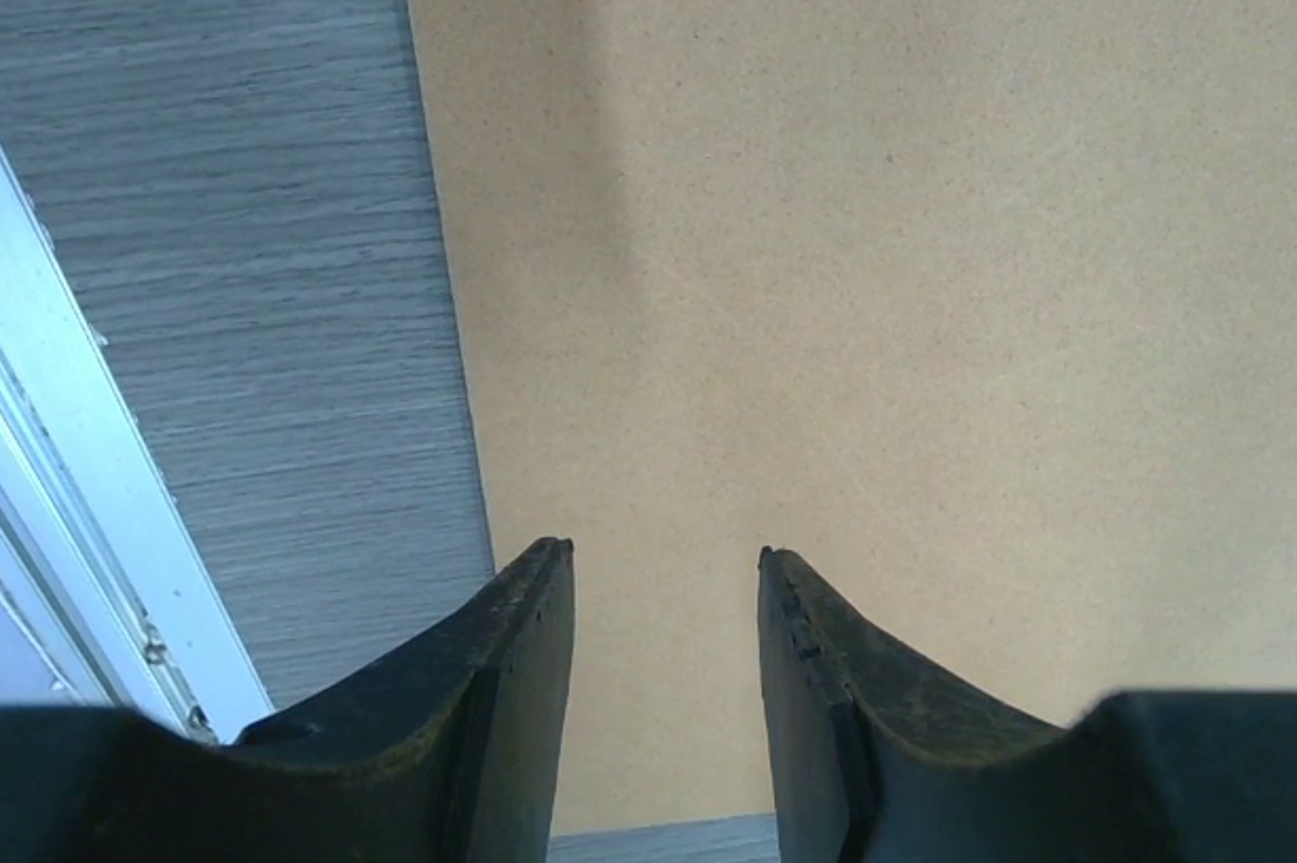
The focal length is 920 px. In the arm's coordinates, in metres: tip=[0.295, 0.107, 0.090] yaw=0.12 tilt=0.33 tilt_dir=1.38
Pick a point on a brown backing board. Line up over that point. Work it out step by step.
Brown backing board: pixel (1010, 250)
Going straight down, the gripper lands at: (631, 355)
Gap right in the image ≈ 0.086 m
Gap up in the image ≈ 0.023 m
Image right, in the arm's axes = (cos(yaw), sin(yaw)) = (cos(0.12), sin(0.12)) = (0.993, 0.120)
Image up, in the arm's axes = (-sin(yaw), cos(yaw)) = (-0.120, 0.993)
Move = gap right * image right + gap up * image up = 0.086 * (0.993, 0.120) + 0.023 * (-0.120, 0.993) = (0.083, 0.033) m
Target = tip + move = (0.295, 0.107) + (0.083, 0.033) = (0.378, 0.140) m
Length of the move = sqrt(0.083^2 + 0.033^2) = 0.089 m
Lined up already (within 0.02 m)? 0.089 >= 0.02, so no
